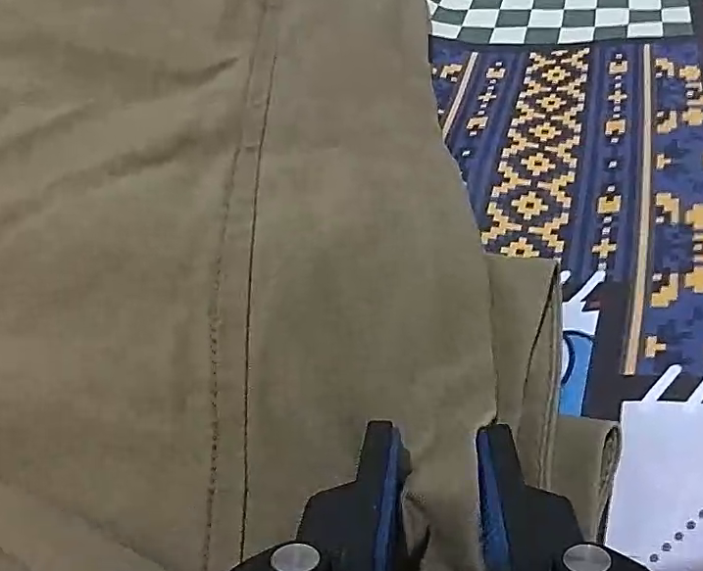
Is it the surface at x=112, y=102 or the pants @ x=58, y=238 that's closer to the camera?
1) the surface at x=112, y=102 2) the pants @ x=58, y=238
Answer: 2) the pants @ x=58, y=238
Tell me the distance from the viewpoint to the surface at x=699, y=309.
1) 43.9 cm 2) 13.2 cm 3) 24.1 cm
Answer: 2) 13.2 cm
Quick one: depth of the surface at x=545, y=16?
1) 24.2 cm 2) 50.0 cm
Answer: 1) 24.2 cm
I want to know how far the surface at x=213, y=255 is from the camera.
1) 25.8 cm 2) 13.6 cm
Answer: 2) 13.6 cm
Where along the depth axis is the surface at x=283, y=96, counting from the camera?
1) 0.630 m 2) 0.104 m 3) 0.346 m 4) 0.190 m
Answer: 4) 0.190 m
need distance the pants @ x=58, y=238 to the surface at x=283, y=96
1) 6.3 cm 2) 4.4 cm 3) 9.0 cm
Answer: 3) 9.0 cm
